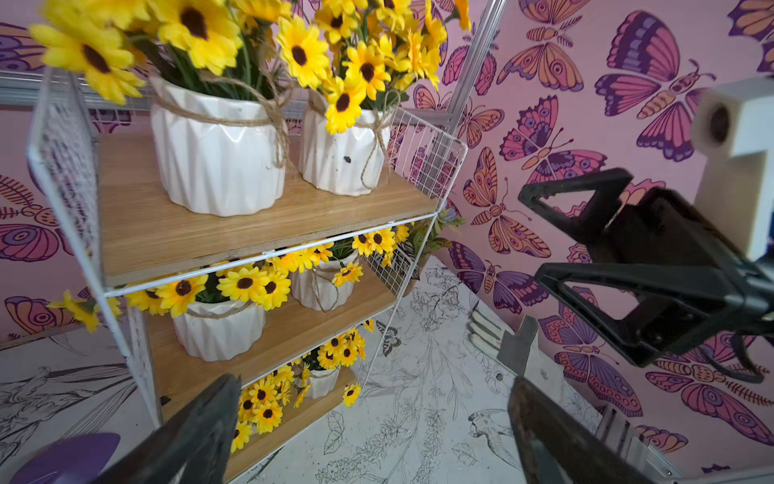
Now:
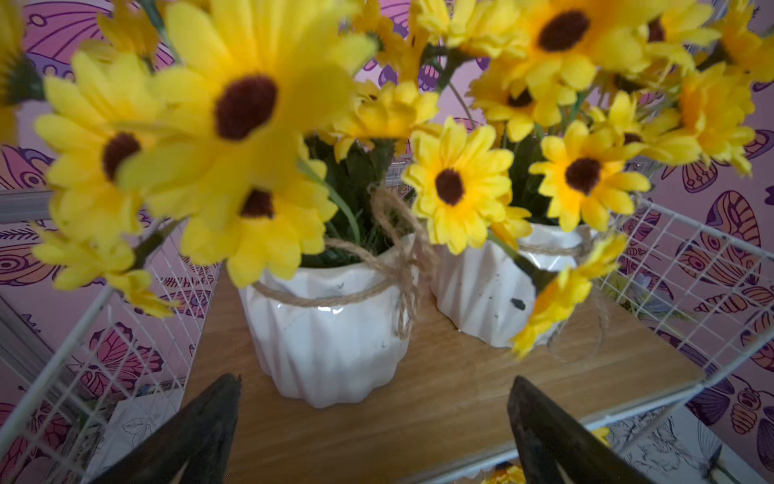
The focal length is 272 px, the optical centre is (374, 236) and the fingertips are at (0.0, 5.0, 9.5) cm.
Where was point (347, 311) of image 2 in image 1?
[244, 132]
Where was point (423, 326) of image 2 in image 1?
[294, 186]
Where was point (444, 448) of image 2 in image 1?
[306, 228]
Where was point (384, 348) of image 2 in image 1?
[268, 170]
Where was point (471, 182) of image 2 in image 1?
[310, 56]
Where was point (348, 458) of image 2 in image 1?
[248, 233]
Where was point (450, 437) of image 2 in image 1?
[310, 225]
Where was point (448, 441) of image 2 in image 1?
[309, 226]
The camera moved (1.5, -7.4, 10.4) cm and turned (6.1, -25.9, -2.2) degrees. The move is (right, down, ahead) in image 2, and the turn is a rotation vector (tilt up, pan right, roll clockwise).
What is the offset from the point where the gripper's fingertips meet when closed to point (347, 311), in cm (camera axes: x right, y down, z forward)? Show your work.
In image 1: (244, 132)
Lens distortion: small, but non-square pixels can throw off triangulation
Depth ~ 10.5 cm
Right of the camera ~ -1.0 cm
Down from the camera ~ 2.7 cm
From the fingertips = (right, down, depth) - fingertips = (-1.0, 2.7, 10.5) - (0.0, 5.0, 9.5) = (-1.0, -2.3, 1.0) cm
If I closed now, would that point be between the fingertips? no
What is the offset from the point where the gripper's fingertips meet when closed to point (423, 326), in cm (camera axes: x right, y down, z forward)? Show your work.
In image 1: (294, 186)
Lens distortion: small, but non-square pixels can throw off triangulation
Depth ~ 18.1 cm
Right of the camera ~ 3.3 cm
Down from the camera ~ 5.6 cm
From the fingertips = (right, down, depth) - fingertips = (3.3, 5.6, 18.1) - (0.0, 5.0, 9.5) = (3.3, 0.6, 8.6) cm
If I closed now, would that point be between the fingertips? no
